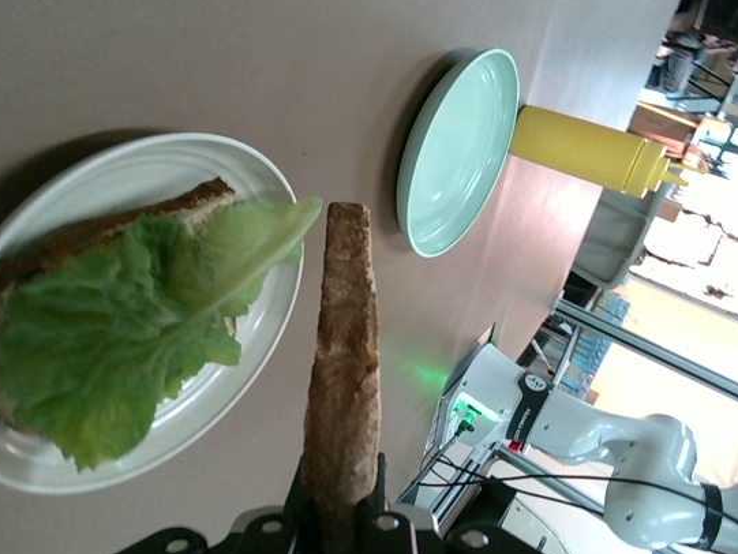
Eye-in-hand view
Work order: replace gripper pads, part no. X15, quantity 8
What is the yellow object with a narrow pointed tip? It is a squeeze bottle.
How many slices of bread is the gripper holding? One
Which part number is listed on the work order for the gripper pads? X15
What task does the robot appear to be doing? Making a sandwich
What's the camera depth reading for the plate located at (263, 347)? Approximately 361 millimetres
